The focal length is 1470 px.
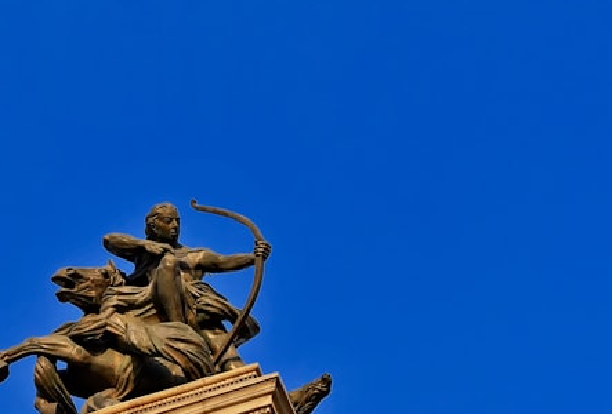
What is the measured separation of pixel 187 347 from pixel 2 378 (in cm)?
250

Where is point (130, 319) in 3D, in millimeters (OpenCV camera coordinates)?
(-2383, 1534, 19946)

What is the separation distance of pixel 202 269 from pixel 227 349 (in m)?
1.96

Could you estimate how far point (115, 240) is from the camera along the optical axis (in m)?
21.5

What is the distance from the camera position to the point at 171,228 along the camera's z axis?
71.7 feet

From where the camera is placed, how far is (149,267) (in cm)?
2132

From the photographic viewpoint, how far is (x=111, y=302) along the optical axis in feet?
67.0

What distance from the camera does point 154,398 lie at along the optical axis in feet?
57.5

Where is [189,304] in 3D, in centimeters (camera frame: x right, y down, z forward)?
(-161, 136, 2049)

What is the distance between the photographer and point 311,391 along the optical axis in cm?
1923

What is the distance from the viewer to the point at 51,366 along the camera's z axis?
62.9 feet

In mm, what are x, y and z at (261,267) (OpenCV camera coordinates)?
(-597, 816, 20016)

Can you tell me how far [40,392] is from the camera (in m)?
19.2

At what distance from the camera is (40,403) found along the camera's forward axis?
19132 millimetres
